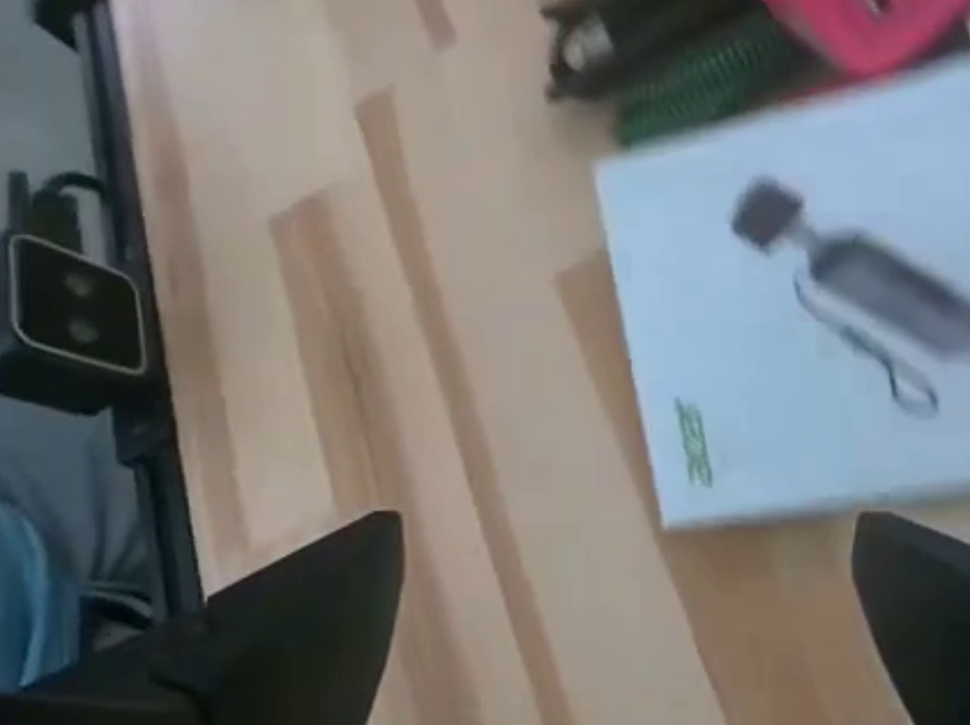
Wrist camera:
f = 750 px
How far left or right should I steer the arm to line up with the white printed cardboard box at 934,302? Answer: right 6 cm
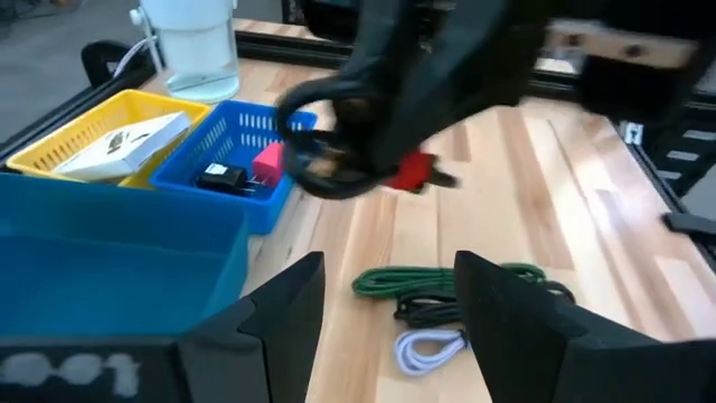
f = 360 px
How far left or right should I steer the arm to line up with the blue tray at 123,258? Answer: left 22 cm
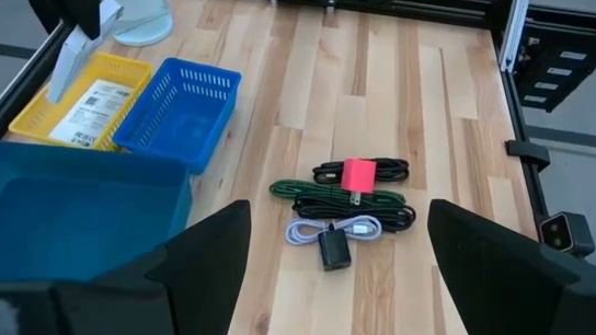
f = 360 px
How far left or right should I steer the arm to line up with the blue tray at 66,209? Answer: left 31 cm
